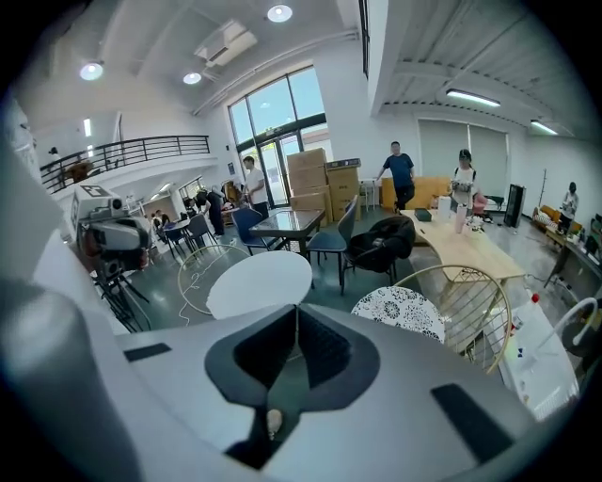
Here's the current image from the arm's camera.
How far do you reckon the spot at x=413, y=154 is from the spot at x=347, y=203 in centimeters?
As the crow flies, the spot at x=413, y=154 to the spot at x=347, y=203 is 268.9 cm.
Camera-wise, the spot at x=402, y=254 or the spot at x=417, y=167, which is closer?
Out of the spot at x=402, y=254 and the spot at x=417, y=167, closest to the camera is the spot at x=402, y=254.
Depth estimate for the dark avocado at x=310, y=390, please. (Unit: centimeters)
There isn't a dark avocado in this view.
Where in the image do you see any pulled-out chair, and how far from the camera (in centimeters)?
x=402, y=308, 51.4 cm
